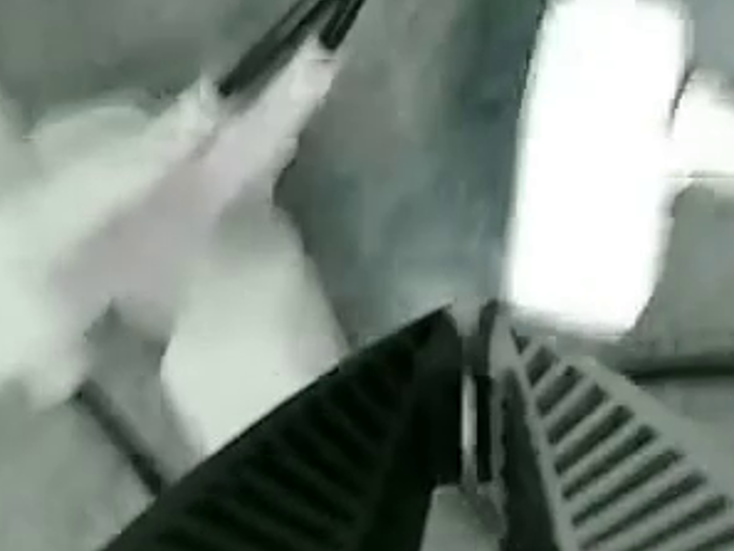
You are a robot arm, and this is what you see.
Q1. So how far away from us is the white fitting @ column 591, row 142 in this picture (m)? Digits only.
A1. 0.15

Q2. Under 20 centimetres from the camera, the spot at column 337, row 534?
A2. Yes.

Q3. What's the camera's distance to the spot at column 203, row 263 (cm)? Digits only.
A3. 20

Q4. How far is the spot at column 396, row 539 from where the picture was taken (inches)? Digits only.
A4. 4

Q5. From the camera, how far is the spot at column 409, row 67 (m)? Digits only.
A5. 0.19

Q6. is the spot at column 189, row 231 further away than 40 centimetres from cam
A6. No.

